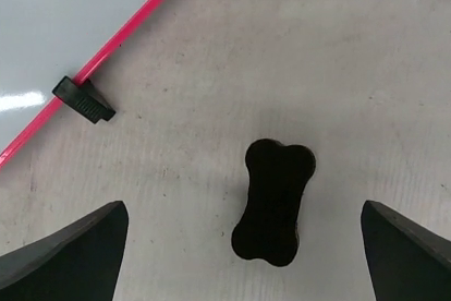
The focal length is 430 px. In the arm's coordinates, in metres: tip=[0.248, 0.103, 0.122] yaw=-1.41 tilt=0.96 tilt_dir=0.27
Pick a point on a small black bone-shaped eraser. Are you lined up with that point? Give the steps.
Small black bone-shaped eraser: pixel (273, 201)
Going straight down, the gripper lands at: (270, 205)
Error right in the picture ≈ 0.002 m
Error up in the picture ≈ 0.003 m
Picture right, in the arm's axes = (cos(yaw), sin(yaw)) = (cos(-1.41), sin(-1.41)) = (0.160, -0.987)
Picture up, in the arm's axes = (-sin(yaw), cos(yaw)) = (0.987, 0.160)
Move = error right × picture right + error up × picture up = 0.002 × (0.160, -0.987) + 0.003 × (0.987, 0.160) = (0.003, -0.001) m
Target = tip + move = (0.248, 0.103) + (0.003, -0.001) = (0.251, 0.102) m
Distance to move = √(0.003² + (-0.001)²) = 0.003 m
Lined up (within 0.02 m)? 0.003 < 0.02, so yes
